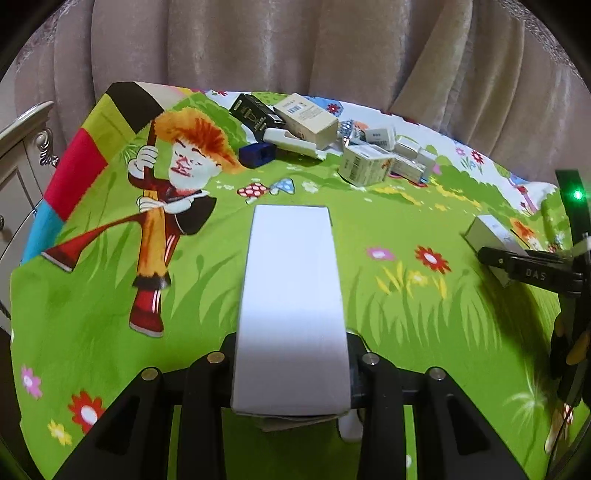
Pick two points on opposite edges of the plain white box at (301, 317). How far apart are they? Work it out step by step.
Actual size ≈ 3.6 cm
Edges: (238, 317), (343, 317)
Size in the image = 343 − 238 = 105 px
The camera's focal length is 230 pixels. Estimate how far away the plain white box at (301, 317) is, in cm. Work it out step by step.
Depth = focal length × actual size / size in the image = 230 × 3.6 / 105 = 7.9 cm
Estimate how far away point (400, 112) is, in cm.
36.3
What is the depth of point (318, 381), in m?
0.06
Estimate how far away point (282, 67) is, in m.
0.35
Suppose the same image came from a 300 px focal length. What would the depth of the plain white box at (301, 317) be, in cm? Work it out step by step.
Depth = focal length × actual size / size in the image = 300 × 3.6 / 105 = 10.3 cm
